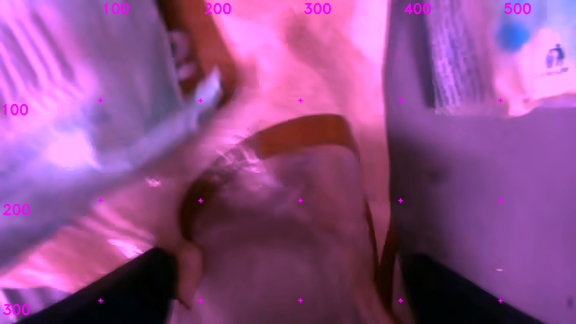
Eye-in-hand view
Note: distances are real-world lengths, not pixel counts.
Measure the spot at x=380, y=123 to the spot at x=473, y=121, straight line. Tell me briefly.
Roughly 2.8 cm.
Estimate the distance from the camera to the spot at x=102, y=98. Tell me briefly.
Estimated at 9.5 cm.
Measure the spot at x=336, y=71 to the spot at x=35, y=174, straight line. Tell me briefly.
My estimate is 10.6 cm.
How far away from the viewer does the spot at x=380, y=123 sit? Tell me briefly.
9.1 cm from the camera.
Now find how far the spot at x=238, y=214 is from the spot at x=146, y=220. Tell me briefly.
Somewhere around 3.2 cm.
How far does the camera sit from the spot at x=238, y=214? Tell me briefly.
9.7 cm or so.
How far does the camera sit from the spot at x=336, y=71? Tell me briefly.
I'd estimate 8.9 cm.
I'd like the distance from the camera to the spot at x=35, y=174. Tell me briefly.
It's roughly 9.8 cm from the lens.
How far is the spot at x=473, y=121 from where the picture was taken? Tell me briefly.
Close to 8.9 cm.
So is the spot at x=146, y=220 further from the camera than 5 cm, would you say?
yes
